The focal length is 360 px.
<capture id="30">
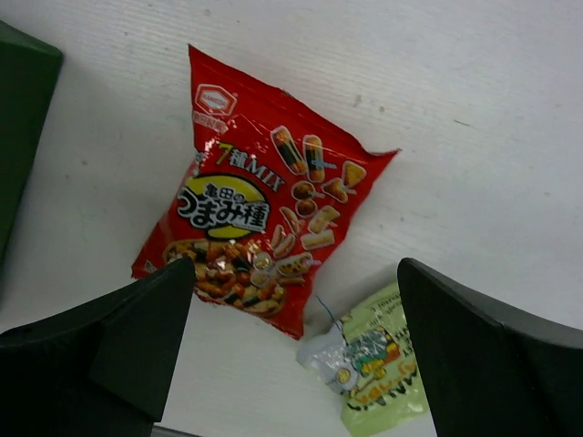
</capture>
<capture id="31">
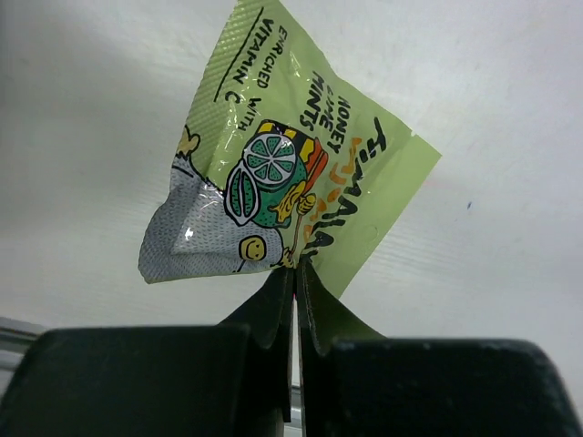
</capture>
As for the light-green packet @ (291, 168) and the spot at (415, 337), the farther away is the light-green packet @ (291, 168).
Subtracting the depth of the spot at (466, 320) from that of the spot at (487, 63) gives -4.3 centimeters.
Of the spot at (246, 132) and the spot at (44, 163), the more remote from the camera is the spot at (44, 163).
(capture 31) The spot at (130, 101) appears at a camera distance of 23.2 centimeters.
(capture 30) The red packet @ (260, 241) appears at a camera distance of 19.3 centimeters.
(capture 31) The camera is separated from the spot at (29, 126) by 23.7 centimeters.
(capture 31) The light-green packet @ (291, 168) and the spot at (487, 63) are 17.6 centimeters apart.
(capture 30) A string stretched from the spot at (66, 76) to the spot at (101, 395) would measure 19.7 centimeters.
